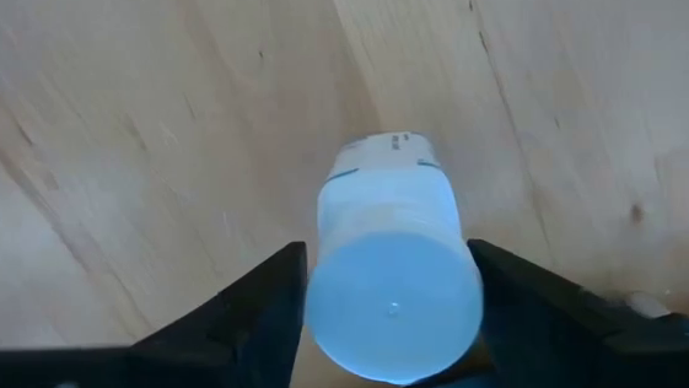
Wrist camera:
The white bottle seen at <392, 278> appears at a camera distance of 8 centimetres.
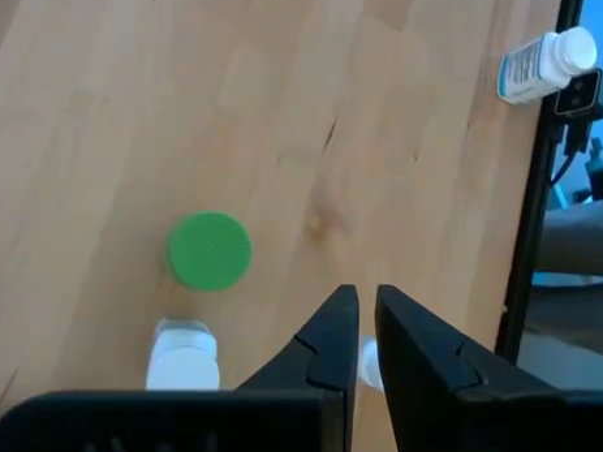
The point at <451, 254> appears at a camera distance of 41 centimetres.
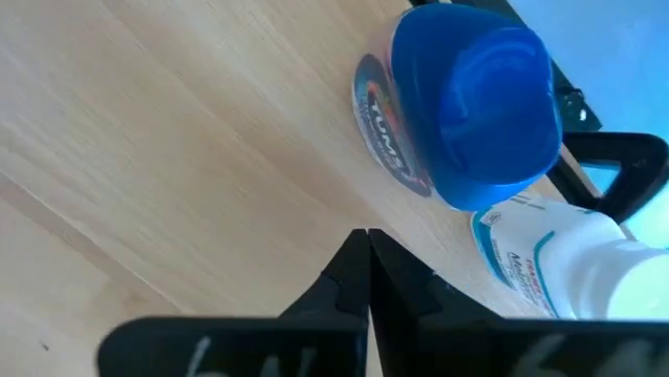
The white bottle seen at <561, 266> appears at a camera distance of 14 centimetres.
